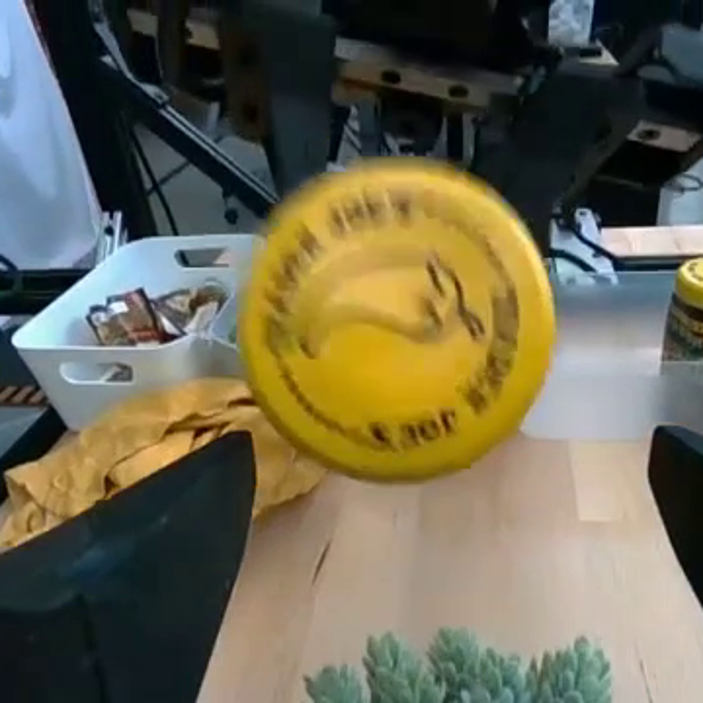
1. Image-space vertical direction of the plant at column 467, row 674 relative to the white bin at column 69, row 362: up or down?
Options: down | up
down
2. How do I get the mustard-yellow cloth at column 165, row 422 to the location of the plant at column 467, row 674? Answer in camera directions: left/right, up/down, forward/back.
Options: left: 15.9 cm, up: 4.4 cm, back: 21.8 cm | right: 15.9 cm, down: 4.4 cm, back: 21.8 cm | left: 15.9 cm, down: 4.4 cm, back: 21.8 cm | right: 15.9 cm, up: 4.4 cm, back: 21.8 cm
right: 15.9 cm, down: 4.4 cm, back: 21.8 cm
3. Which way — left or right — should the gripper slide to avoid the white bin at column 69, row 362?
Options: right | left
right
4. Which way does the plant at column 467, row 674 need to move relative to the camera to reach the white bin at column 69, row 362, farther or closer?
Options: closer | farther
farther
